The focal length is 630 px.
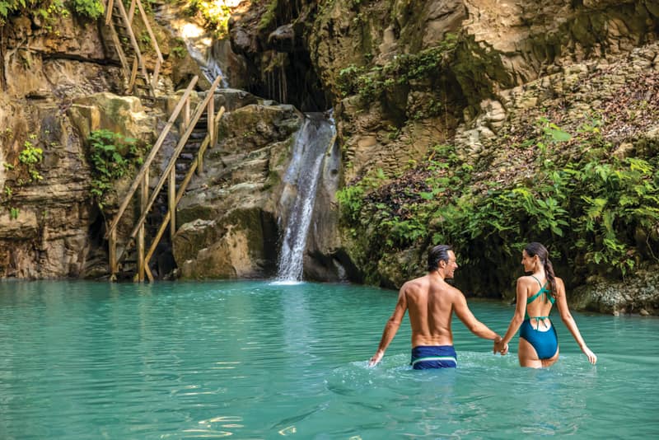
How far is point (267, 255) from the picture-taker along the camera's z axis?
1831 centimetres

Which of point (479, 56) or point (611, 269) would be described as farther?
point (479, 56)

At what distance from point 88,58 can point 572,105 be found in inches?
707

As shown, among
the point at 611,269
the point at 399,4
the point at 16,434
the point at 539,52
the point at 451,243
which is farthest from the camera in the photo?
the point at 399,4

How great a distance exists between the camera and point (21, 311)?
11.3 meters

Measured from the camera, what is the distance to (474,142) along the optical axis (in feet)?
49.7

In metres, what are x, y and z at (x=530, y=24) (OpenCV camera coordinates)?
(4.86, -4.74, 15.30)

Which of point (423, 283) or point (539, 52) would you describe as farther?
point (539, 52)

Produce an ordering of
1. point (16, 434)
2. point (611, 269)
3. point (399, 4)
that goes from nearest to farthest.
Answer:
point (16, 434) → point (611, 269) → point (399, 4)

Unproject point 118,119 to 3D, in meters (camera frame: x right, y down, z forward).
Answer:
(-6.97, -3.30, 20.81)

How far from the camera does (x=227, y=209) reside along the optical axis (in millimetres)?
18812

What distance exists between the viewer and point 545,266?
5.37 metres

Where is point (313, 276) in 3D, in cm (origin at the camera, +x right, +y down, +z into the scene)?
(-44, 153, 1714)

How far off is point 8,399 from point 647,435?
4553mm

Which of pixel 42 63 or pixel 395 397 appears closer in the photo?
pixel 395 397

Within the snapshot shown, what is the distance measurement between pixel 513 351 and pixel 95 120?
17292 mm

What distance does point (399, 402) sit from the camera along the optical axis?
454cm

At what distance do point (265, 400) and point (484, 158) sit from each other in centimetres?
1086

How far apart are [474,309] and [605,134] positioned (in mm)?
4423

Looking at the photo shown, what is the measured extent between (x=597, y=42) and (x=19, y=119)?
16.9 m

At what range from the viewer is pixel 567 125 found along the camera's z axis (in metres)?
13.2

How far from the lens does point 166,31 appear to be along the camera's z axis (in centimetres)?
2762

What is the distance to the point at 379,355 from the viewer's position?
519cm
